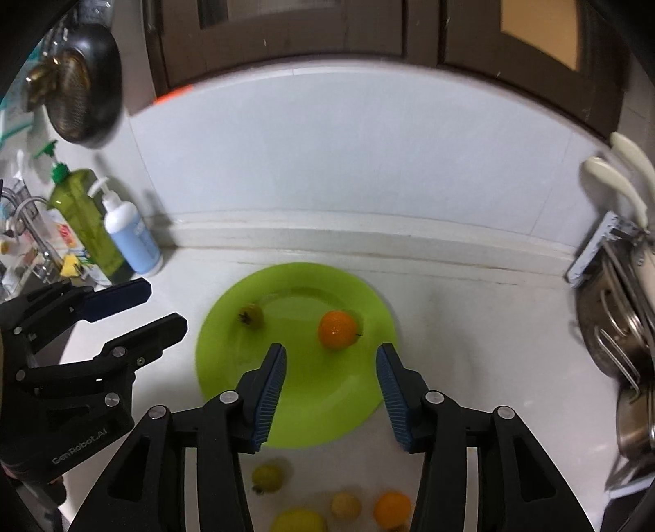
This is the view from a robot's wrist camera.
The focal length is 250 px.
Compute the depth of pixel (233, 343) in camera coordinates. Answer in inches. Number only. 10.5
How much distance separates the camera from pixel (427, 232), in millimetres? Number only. 317
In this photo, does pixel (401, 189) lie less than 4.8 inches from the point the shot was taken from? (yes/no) no
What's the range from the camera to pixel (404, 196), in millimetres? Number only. 291
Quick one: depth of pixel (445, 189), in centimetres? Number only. 27.3
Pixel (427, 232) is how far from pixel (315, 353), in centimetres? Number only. 21.1
